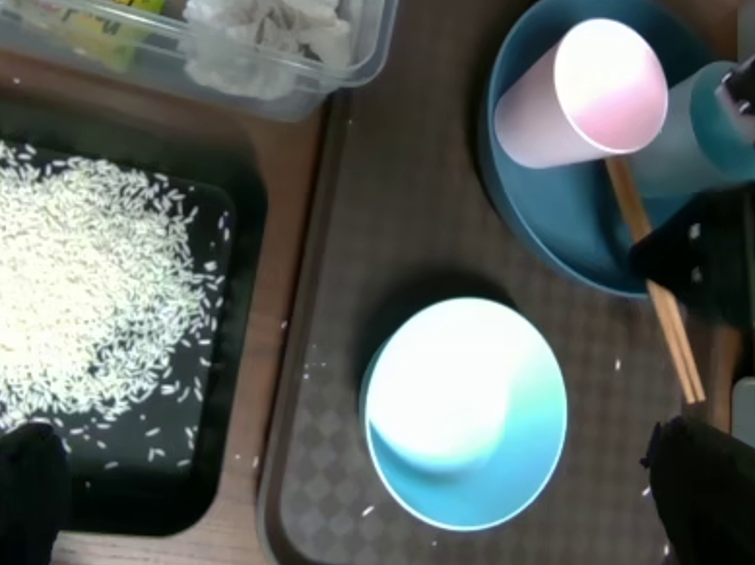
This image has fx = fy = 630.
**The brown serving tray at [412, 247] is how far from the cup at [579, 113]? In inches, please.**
4.9 inches

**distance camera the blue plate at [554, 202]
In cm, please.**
41.9 centimetres

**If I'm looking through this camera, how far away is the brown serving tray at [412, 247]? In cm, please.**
38.6 centimetres

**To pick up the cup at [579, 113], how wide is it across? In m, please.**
0.093 metres

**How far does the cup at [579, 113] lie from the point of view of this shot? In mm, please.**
363 millimetres

